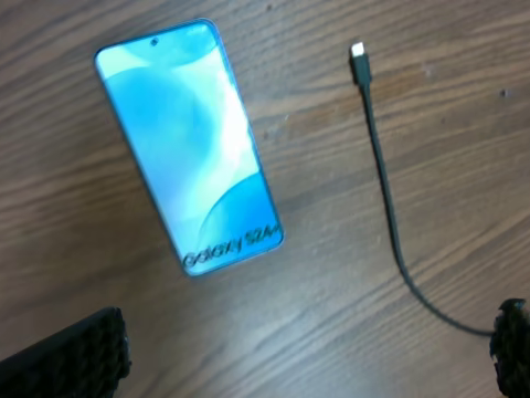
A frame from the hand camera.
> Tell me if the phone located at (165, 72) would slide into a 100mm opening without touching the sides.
Yes
